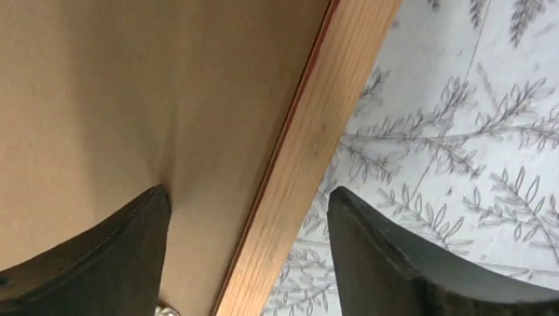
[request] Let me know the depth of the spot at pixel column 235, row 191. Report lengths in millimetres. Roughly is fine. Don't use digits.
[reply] One hundred fifty-two millimetres
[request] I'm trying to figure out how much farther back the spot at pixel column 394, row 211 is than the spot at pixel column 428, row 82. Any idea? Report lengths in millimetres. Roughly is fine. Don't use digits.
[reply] Twenty-three millimetres
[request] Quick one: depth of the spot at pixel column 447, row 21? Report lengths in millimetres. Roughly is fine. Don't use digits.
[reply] One hundred thirty-one millimetres
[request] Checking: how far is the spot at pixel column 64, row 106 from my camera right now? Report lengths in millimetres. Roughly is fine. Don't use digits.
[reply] One hundred thirty-six millimetres
